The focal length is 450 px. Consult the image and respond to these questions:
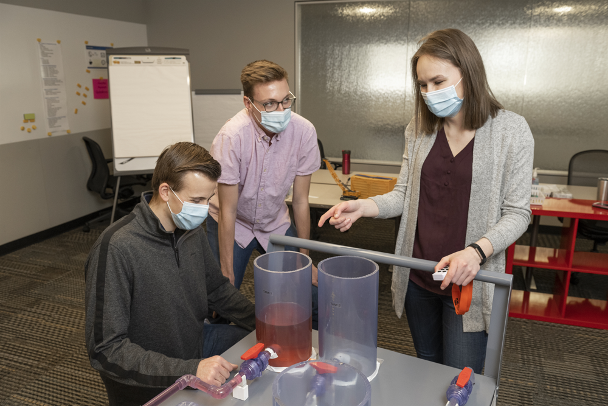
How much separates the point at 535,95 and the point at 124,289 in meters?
4.28

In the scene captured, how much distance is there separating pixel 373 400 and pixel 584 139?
4.28 metres

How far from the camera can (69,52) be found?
418cm

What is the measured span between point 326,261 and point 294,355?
217 mm

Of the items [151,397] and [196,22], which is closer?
[151,397]

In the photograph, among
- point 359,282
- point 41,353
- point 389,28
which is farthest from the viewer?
point 389,28

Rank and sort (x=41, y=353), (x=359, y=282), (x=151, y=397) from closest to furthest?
(x=359, y=282) < (x=151, y=397) < (x=41, y=353)

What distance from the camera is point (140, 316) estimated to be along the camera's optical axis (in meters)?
1.22

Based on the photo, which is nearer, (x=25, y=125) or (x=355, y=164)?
(x=25, y=125)

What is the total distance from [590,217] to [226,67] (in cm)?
391

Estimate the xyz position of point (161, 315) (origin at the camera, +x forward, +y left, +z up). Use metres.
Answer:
(1.25, 0.40, -0.31)

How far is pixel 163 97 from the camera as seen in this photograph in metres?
3.91

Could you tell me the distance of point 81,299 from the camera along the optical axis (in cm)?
301

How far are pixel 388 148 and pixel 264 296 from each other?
4.14m

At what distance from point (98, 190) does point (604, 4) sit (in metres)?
4.83

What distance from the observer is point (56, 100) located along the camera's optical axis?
4.08m

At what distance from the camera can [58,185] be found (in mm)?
4207

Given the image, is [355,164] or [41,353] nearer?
[41,353]

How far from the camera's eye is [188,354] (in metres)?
1.34

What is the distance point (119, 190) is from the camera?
4.23 metres

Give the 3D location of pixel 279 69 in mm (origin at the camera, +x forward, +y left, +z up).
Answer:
(1654, 91, 490)

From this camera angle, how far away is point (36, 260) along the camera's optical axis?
366 cm

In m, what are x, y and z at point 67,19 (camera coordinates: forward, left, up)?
(4.15, 2.18, 1.69)
